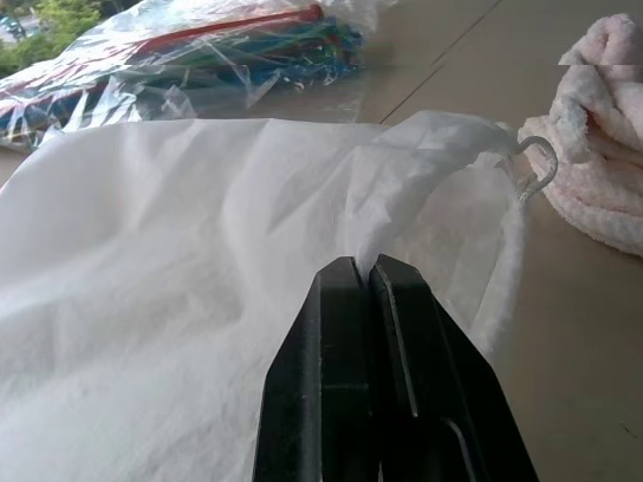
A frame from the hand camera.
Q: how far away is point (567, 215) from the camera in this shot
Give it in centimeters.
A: 22.7 cm
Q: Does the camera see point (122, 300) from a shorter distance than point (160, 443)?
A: no
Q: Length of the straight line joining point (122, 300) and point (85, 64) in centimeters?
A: 29.5 cm
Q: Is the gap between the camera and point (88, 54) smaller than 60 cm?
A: yes
